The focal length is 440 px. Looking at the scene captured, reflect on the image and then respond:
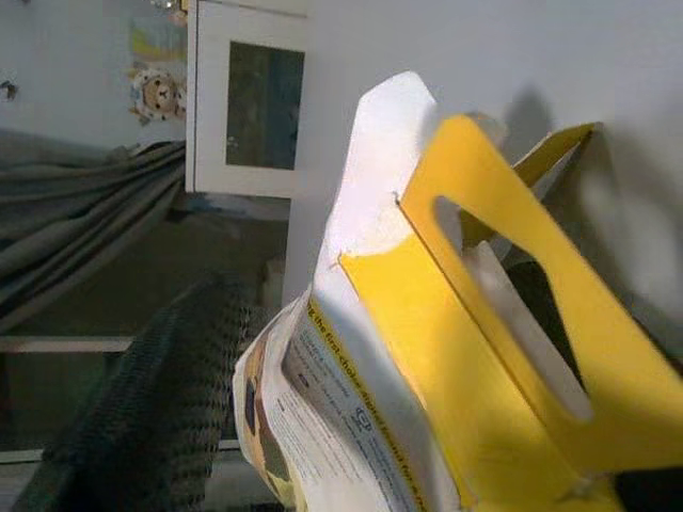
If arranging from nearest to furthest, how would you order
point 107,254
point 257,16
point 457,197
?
point 457,197 → point 257,16 → point 107,254

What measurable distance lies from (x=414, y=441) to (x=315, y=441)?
3.3cm

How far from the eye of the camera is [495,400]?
69 millimetres

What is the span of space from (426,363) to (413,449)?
23 millimetres

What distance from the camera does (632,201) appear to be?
0.262 feet

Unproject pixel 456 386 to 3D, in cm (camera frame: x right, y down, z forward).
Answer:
(1.9, 2.3, 7.5)

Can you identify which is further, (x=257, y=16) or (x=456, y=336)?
(x=257, y=16)

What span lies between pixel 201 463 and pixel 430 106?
0.08 m

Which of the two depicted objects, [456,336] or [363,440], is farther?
[363,440]

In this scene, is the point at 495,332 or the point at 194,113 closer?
the point at 495,332

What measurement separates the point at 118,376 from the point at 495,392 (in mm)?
58

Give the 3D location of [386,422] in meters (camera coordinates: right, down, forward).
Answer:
(0.009, 0.036, 0.092)

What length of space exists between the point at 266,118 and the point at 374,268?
0.88 m

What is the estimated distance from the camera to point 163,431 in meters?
0.06

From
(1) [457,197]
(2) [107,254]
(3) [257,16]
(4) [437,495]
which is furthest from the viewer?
(2) [107,254]

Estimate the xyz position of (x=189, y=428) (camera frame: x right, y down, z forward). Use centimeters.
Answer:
(-2.5, 2.8, 7.0)

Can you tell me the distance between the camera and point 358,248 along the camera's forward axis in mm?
93

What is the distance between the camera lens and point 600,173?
0.09m

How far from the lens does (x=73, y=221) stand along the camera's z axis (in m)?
1.09

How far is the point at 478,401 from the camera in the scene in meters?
0.07

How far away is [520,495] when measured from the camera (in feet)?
0.23

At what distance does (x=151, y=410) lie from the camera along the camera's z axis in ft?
0.21

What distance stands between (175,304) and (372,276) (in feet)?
0.12
